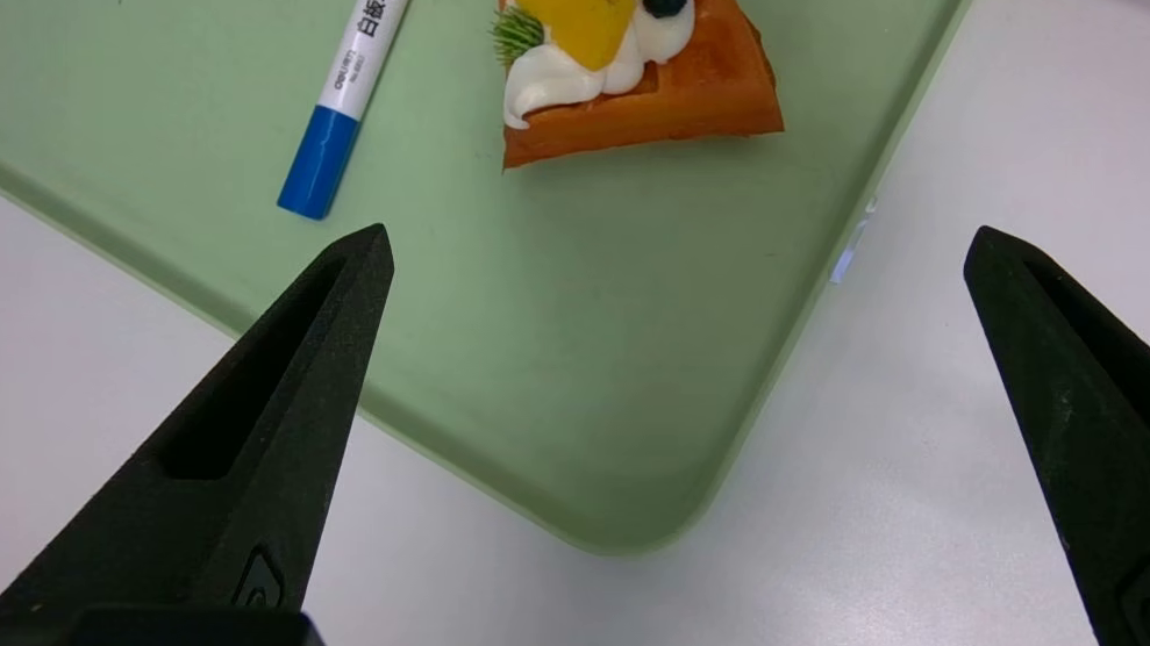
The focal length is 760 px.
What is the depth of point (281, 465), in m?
0.079
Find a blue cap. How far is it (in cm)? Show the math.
Position in the image: (328, 142)
Edge pixels: (299, 214), (339, 111)
Size in the image = sqrt((339 - 299)**2 + (214 - 111)**2) = 110 px
Actual size ~ 3.8 cm
Distance = focal length * actual size / size in the image = 760 * 3.8 / 110 = 26.3 cm
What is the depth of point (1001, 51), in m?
0.234
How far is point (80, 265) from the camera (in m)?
0.292
